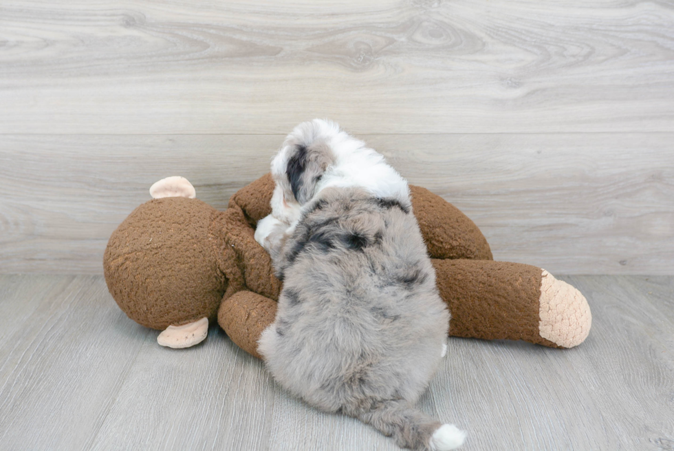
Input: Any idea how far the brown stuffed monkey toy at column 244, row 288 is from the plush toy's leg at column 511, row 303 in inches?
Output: 12.1
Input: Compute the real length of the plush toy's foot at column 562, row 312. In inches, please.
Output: 3.6
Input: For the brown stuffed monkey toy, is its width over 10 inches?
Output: no
